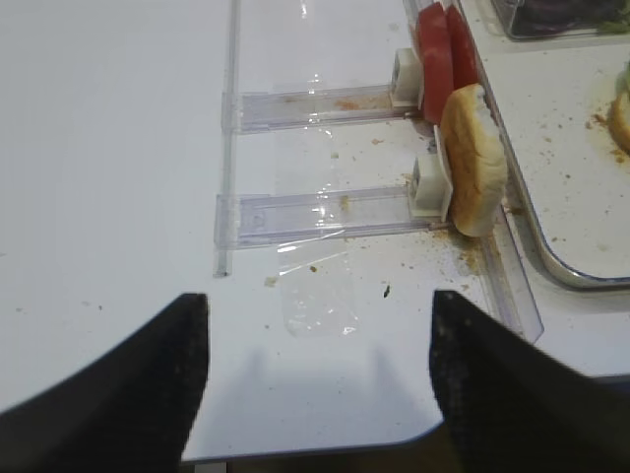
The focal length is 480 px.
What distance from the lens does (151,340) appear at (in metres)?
0.09

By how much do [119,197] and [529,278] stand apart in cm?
27.9

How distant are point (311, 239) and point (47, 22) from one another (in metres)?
0.35

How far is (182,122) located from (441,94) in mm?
199

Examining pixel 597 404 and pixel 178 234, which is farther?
pixel 178 234

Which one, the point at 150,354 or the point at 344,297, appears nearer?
the point at 150,354

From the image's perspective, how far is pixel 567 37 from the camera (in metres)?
0.41

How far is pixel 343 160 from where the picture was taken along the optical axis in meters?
0.35

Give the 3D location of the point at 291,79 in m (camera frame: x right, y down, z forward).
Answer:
(-0.020, -0.112, 0.404)

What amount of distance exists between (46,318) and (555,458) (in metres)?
0.31

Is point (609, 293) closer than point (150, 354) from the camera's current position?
No

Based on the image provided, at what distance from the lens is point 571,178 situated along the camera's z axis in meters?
0.33

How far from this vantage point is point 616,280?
268 mm

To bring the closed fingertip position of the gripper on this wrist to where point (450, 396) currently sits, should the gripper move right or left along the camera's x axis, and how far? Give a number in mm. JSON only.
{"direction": "right", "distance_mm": 28}

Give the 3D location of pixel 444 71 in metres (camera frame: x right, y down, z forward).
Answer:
(0.084, -0.093, 0.317)

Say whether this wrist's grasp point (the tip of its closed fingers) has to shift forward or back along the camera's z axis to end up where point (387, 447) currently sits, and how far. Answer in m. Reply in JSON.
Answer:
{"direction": "forward", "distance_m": 0.127}

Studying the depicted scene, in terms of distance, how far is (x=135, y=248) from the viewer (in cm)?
32.1

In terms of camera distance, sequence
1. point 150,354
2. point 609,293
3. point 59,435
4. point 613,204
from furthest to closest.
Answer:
1. point 613,204
2. point 609,293
3. point 150,354
4. point 59,435

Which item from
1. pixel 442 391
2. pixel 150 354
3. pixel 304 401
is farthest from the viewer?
pixel 304 401

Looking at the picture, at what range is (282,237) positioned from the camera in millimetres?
320

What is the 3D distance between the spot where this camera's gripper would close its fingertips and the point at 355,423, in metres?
0.16

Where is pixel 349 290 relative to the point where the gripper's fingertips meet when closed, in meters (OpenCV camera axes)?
(0.020, 0.019, 0.176)

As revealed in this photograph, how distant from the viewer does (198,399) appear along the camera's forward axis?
0.11 meters

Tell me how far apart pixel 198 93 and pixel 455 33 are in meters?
0.21

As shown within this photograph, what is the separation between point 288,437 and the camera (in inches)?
9.97

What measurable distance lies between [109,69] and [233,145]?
148 millimetres

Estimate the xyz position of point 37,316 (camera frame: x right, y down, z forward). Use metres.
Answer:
(-0.170, 0.063, 0.298)
